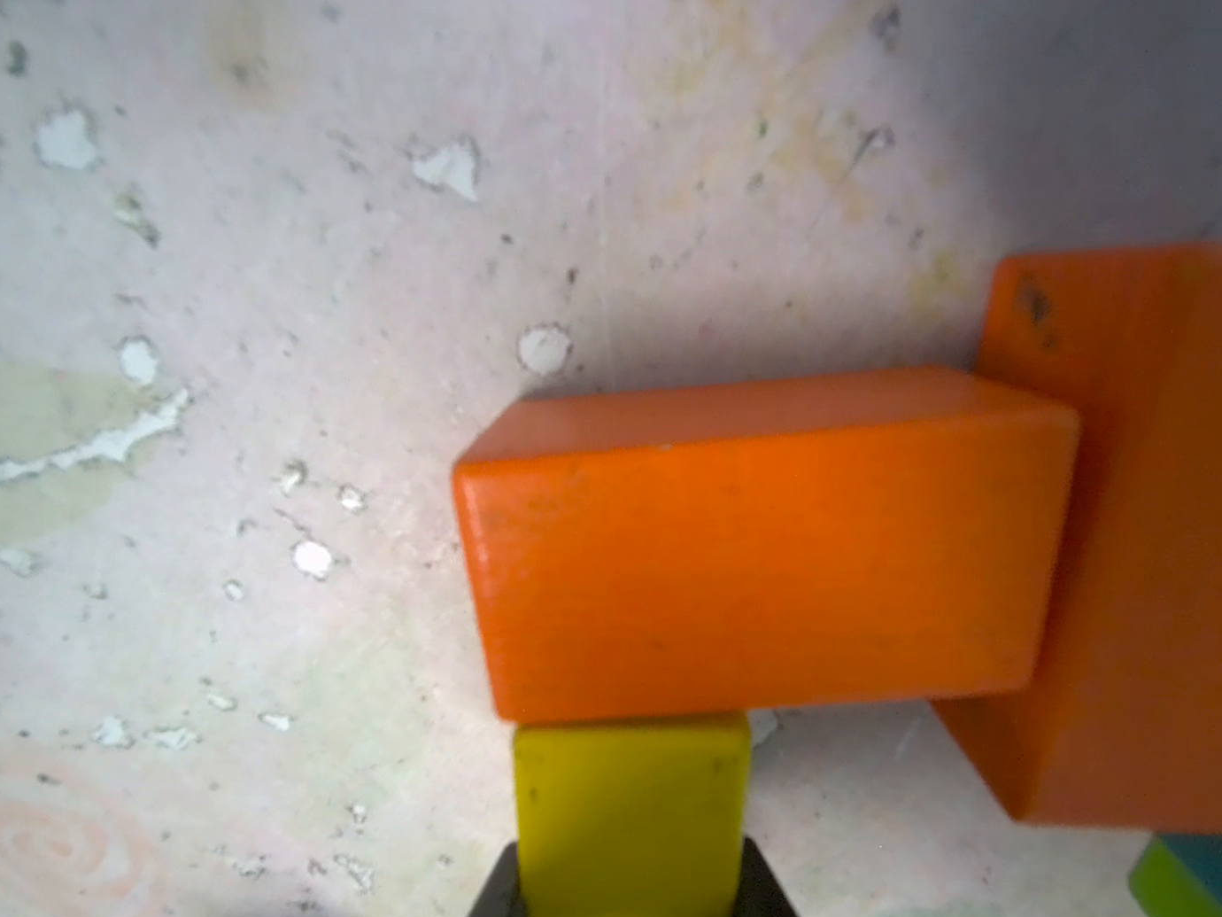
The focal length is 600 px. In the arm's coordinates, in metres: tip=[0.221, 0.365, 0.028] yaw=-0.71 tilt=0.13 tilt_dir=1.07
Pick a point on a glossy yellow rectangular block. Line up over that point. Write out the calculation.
Glossy yellow rectangular block: at (630, 793)
Spot straight below the gripper: (612, 855)
Gap right in the image ≈ 0.002 m
Gap up in the image ≈ 0.025 m
Image right, in the arm's axes = (cos(yaw), sin(yaw)) = (cos(-0.71), sin(-0.71)) = (0.758, -0.652)
Image up, in the arm's axes = (-sin(yaw), cos(yaw)) = (0.652, 0.758)
Move = gap right × image right + gap up × image up = 0.002 × (0.758, -0.652) + 0.025 × (0.652, 0.758) = (0.018, 0.018) m
Target = tip + move = (0.221, 0.365) + (0.018, 0.018) = (0.239, 0.383) m
Length of the move = √(0.018² + 0.018²) = 0.025 m
Lined up before the move (within 0.02 m)? 0.025 ≥ 0.02, so no
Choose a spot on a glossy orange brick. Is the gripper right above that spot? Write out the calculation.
Glossy orange brick: at (758, 540)
Spot straight below the gripper: (612, 855)
Gap right in the image ≈ 0.015 m
Gap up in the image ≈ 0.056 m
Image right, in the arm's axes = (cos(yaw), sin(yaw)) = (cos(-0.71), sin(-0.71)) = (0.758, -0.652)
Image up, in the arm's axes = (-sin(yaw), cos(yaw)) = (0.652, 0.758)
Move = gap right × image right + gap up × image up = 0.015 × (0.758, -0.652) + 0.056 × (0.652, 0.758) = (0.048, 0.033) m
Target = tip + move = (0.221, 0.365) + (0.048, 0.033) = (0.269, 0.398) m
Length of the move = √(0.048² + 0.033²) = 0.058 m
Lined up (within 0.02 m)? 0.058 ≥ 0.02, so no
